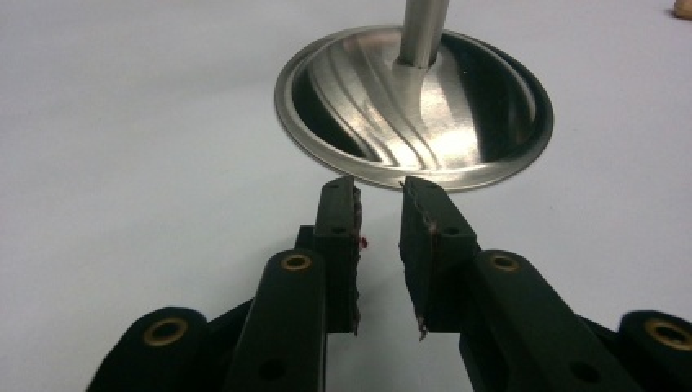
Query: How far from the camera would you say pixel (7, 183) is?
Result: Pixel (7, 183) sits about 15.1 cm away.
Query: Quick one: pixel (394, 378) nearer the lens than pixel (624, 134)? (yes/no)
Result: yes
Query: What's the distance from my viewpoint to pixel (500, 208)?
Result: About 14.6 cm.
